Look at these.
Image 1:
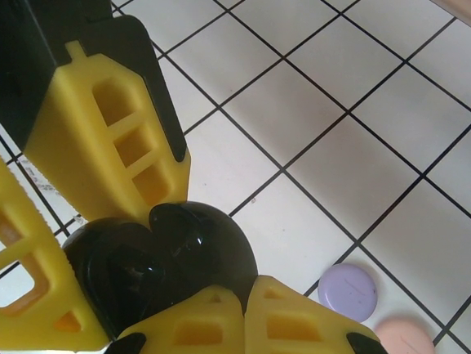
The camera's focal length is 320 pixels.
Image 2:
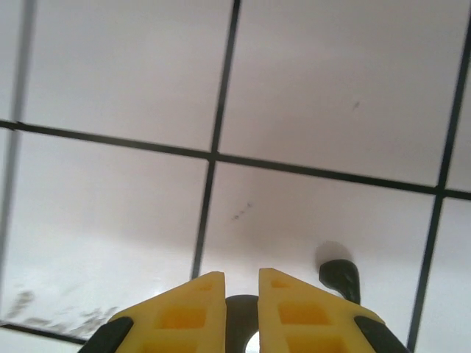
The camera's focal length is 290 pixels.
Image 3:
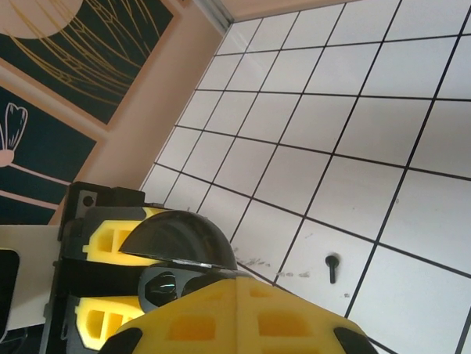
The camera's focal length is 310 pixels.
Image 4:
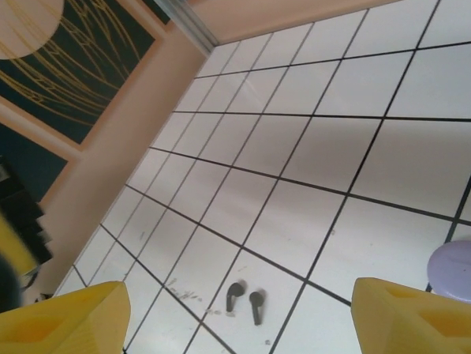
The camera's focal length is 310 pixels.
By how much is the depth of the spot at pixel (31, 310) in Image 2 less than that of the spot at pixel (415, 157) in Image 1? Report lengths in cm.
18.4 centimetres
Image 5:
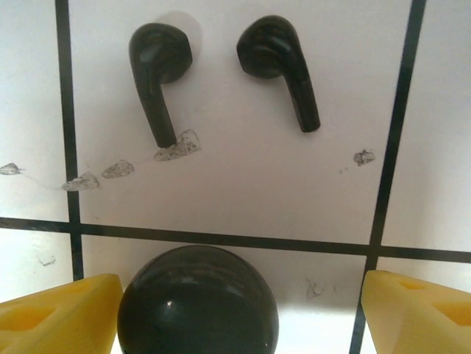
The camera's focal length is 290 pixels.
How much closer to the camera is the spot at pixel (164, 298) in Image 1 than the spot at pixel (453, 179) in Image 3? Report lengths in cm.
26.3 centimetres
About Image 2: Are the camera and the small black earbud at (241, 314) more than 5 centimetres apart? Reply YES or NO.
YES
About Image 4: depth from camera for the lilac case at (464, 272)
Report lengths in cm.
21.7 centimetres
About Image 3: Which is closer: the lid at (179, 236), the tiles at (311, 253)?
the lid
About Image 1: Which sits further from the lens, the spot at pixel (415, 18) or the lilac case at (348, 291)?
the spot at pixel (415, 18)
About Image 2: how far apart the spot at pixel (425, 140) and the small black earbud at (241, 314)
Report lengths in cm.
10.4 centimetres
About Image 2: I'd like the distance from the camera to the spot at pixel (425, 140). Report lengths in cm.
12.3 centimetres
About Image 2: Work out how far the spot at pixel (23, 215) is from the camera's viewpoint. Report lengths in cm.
14.3 centimetres
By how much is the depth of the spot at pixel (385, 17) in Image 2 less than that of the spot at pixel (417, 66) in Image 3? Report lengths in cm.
30.7 centimetres
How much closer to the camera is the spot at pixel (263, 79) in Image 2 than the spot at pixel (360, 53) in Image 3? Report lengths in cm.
36.9 centimetres
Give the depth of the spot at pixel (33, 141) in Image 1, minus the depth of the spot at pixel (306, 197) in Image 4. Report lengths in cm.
-27.2 centimetres
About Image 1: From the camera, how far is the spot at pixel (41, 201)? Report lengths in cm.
32.3 centimetres
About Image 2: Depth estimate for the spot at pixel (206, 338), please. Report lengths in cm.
5.7 centimetres
